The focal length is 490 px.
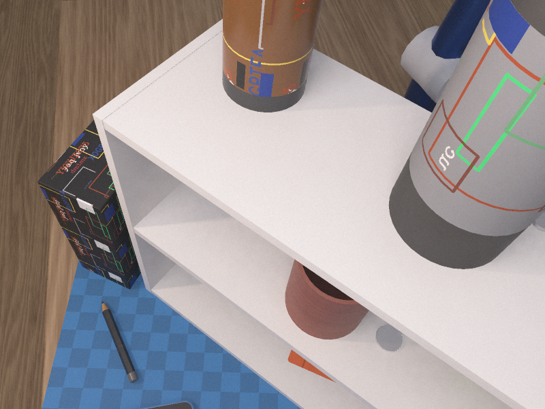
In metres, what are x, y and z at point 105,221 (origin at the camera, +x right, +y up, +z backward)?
(-0.151, -0.015, -0.441)

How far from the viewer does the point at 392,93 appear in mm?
364

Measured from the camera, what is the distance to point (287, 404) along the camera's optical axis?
514 millimetres

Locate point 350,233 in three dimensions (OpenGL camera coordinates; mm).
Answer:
(47, -17, -294)

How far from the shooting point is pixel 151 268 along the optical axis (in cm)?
52.7

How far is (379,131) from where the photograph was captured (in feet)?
1.123

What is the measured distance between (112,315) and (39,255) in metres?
1.020

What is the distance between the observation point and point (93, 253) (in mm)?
519

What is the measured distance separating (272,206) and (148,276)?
0.280 meters

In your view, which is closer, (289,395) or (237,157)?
(237,157)

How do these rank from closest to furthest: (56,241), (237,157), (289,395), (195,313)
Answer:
(237,157) < (289,395) < (195,313) < (56,241)

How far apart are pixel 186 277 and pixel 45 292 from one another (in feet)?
3.197

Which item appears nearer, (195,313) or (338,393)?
(338,393)

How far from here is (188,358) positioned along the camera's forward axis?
53.0 cm

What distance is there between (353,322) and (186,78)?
222 mm

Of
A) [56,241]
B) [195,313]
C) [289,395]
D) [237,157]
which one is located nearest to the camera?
[237,157]

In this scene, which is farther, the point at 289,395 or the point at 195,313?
the point at 195,313

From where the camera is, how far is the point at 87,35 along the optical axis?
31.49 inches

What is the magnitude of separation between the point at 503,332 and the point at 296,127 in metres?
0.180

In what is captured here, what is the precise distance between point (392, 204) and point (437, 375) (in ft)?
0.581

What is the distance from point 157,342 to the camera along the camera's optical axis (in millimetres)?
537

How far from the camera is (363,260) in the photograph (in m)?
0.285

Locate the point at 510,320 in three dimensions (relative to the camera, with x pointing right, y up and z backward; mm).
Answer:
(134, -65, -273)
